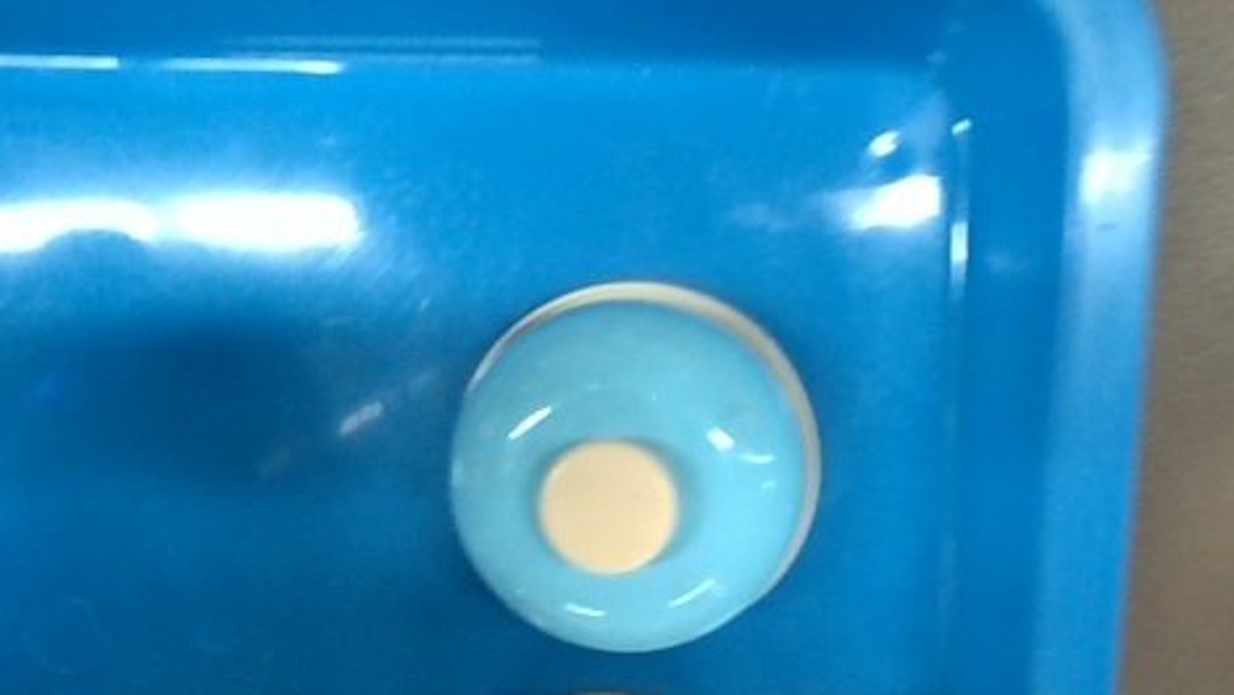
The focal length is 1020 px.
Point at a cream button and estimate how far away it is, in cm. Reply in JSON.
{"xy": [611, 496], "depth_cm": 14.9}
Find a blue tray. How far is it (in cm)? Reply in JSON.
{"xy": [267, 122], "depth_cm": 18.1}
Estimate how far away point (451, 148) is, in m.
0.182
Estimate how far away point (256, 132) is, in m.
0.181
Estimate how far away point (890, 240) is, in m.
0.183
